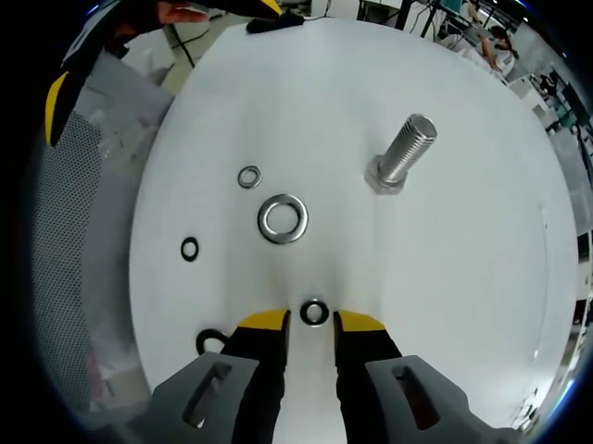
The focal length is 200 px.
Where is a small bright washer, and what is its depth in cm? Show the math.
Position in the image: (248, 176)
Edge pixels: (238, 183), (260, 171)
Span in the image = √((260 − 238)² + (183 − 171)²) = 25 px
True span ≈ 2.0 cm
Distance from the camera = focal length × true span / span in the image = 200 × 2.0 / 25 = 16.0 cm
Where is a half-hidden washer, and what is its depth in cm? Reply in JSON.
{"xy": [208, 339], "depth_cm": 11.8}
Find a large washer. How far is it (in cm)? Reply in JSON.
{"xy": [283, 218], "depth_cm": 13.8}
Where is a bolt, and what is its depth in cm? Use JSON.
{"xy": [401, 153], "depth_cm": 10.1}
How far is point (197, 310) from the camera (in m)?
0.123
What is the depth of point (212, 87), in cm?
17.7
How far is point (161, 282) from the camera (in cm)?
12.8
